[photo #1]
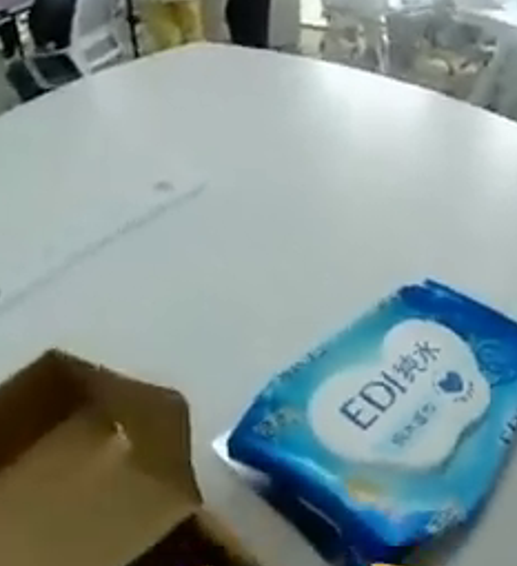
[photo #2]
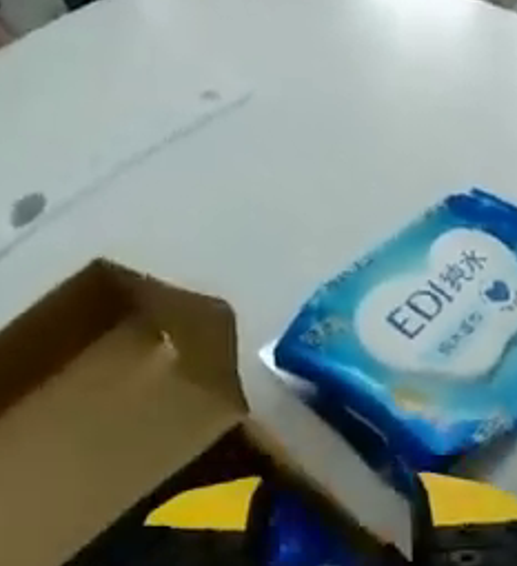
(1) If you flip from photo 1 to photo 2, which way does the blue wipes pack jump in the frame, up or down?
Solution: up
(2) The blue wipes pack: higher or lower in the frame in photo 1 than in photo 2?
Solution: lower
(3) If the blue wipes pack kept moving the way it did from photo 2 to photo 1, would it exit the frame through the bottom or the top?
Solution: the bottom
